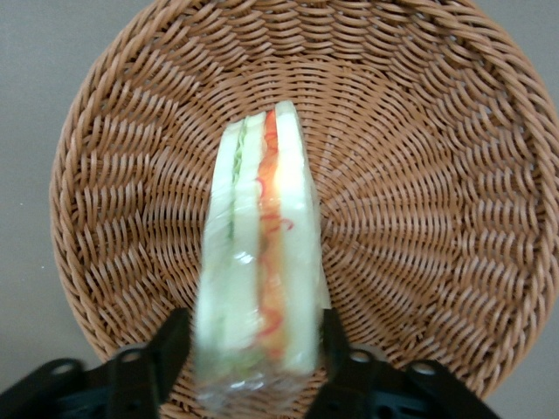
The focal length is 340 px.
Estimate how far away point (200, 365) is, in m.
0.147
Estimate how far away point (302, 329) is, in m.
0.145
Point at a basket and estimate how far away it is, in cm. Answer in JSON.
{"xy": [419, 174], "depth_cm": 22.1}
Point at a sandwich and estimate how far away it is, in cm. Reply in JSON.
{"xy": [259, 253], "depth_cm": 15.2}
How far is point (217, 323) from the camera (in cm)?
14.7
